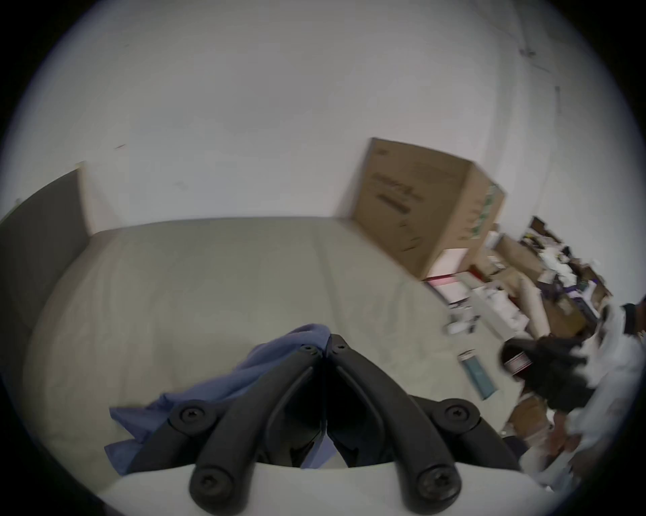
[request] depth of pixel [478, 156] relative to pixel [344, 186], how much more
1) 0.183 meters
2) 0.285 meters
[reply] 1
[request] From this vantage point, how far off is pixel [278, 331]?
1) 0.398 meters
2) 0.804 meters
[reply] 1
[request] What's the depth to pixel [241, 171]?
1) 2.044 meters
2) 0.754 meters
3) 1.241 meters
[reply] 2
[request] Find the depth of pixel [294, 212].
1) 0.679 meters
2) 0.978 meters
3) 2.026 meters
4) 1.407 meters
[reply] 2
